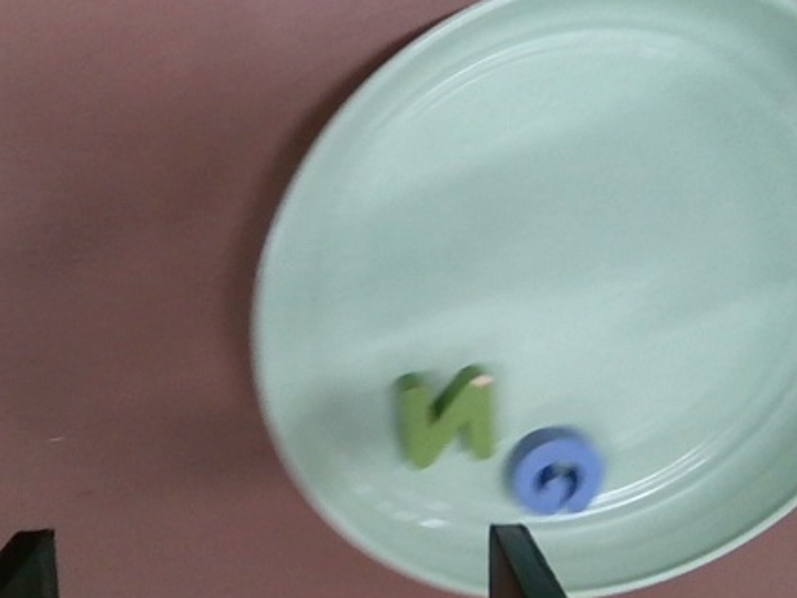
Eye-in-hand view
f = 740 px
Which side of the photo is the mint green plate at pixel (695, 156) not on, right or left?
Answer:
Left
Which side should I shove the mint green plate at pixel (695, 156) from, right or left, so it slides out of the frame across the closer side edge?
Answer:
Left
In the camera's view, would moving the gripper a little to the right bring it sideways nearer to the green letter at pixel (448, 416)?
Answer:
Yes
